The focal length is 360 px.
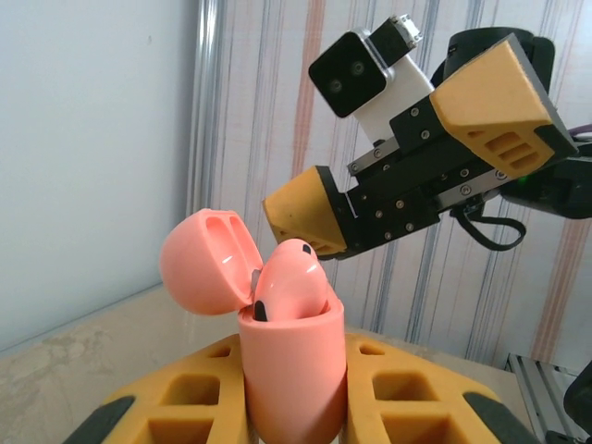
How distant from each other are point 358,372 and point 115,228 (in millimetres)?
801

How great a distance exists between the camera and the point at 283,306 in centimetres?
6.8

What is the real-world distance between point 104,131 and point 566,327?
0.932m

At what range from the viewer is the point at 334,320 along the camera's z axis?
0.066 meters

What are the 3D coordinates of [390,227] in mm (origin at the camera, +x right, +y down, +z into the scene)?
(62, 5, 227)

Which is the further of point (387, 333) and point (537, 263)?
point (387, 333)

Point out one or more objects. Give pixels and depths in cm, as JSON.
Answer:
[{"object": "open charging case", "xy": [291, 388], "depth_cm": 6.3}, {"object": "earbuds", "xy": [291, 278], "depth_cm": 7.0}]

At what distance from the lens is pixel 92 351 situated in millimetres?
548

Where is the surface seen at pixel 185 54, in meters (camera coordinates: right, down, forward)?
(-0.254, -0.394, 0.852)

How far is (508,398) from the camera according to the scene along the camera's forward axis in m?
0.549

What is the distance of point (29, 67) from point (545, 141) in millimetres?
685

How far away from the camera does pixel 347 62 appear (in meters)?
0.223

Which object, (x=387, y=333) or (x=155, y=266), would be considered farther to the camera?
(x=155, y=266)

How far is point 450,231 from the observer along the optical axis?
27.31 inches

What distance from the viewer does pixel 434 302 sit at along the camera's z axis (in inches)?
28.39

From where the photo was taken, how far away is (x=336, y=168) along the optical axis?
0.766m

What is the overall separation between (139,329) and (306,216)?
52.9 cm
